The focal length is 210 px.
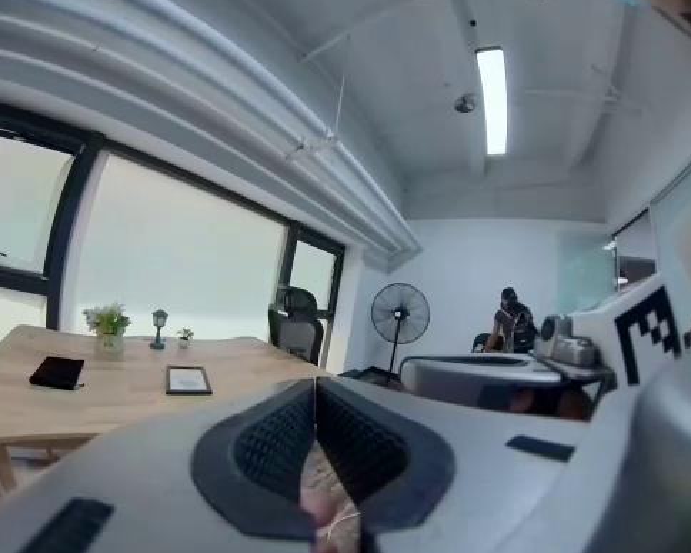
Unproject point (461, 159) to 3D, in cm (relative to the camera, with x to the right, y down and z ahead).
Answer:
(172.7, -166.4, 274.4)

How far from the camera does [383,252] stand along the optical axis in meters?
3.171

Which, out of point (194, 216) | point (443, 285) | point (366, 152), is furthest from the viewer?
point (443, 285)

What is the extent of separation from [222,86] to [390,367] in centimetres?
311.4

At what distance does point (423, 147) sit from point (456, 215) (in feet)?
3.479

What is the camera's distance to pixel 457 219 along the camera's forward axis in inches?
115.90

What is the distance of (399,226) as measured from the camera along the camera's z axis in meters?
2.401

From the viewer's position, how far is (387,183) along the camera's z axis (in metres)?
2.888

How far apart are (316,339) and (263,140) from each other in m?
1.230

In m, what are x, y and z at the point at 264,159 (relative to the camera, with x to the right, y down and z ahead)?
(-0.556, -0.843, 1.333)

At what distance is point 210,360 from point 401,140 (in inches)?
125.36

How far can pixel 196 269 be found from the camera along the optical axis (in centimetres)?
130.4

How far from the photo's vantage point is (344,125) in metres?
1.980

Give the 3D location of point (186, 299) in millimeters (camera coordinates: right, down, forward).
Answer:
(-1114, 170, 1255)

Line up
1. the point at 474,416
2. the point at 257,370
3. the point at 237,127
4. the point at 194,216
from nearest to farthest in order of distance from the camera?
the point at 474,416, the point at 257,370, the point at 237,127, the point at 194,216

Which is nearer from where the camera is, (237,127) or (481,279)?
(237,127)

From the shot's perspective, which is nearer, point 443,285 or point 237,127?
point 237,127

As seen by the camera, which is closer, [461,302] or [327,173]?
[327,173]

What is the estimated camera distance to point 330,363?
2515 mm

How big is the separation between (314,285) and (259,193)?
121.5 cm

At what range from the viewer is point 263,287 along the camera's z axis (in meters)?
1.825

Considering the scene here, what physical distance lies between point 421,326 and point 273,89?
2.659 m

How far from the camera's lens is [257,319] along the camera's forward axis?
1796 mm
